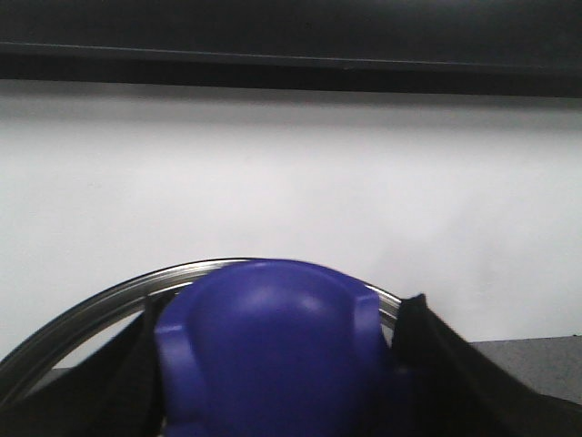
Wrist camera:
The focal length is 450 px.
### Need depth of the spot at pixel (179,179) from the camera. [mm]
About 382 mm from the camera.

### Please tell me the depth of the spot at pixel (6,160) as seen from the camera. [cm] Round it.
The spot at pixel (6,160) sits about 35 cm away.

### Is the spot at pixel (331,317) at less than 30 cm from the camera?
Yes.

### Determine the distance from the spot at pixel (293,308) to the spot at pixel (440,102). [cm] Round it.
Around 32 cm, point to point.

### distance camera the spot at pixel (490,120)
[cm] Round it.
Somewhere near 40 cm.

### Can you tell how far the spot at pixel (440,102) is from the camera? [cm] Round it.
The camera is 39 cm from the spot at pixel (440,102).

